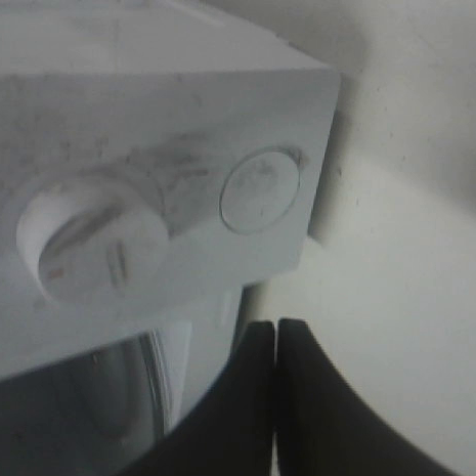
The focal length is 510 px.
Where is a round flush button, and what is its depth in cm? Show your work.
Position in the image: (259, 191)
Endpoints: (226, 224), (292, 158)
Size in the image = √((292 - 226)² + (224 - 158)²) = 93 px
True size ≈ 3.4 cm
Distance = focal length · true size / size in the image = 510 · 3.4 / 93 = 18.6 cm
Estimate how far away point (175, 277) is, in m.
0.183
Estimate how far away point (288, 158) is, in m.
0.185
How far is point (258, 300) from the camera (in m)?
0.286
